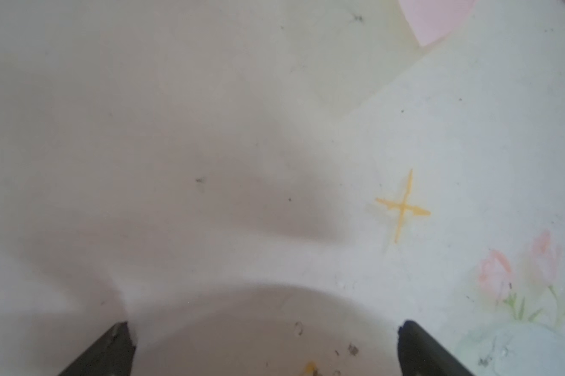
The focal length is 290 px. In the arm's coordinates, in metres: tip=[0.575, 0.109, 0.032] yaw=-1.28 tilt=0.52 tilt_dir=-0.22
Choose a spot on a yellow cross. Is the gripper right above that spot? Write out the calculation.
Yellow cross: pixel (392, 205)
Going straight down, the gripper lands at: (253, 319)
Offset right in the image ≈ 0.064 m
Offset up in the image ≈ 0.038 m
Image right, in the arm's axes = (cos(yaw), sin(yaw)) = (cos(-1.28), sin(-1.28)) = (0.287, -0.958)
Image up, in the arm's axes = (-sin(yaw), cos(yaw)) = (0.958, 0.287)
Move = offset right * image right + offset up * image up = 0.064 * (0.287, -0.958) + 0.038 * (0.958, 0.287) = (0.055, -0.050) m
Goal = tip + move = (0.575, 0.109) + (0.055, -0.050) = (0.630, 0.059) m
Distance to move = sqrt(0.055^2 + (-0.050)^2) = 0.074 m
Lined up (within 0.02 m)? 0.074 >= 0.02, so no
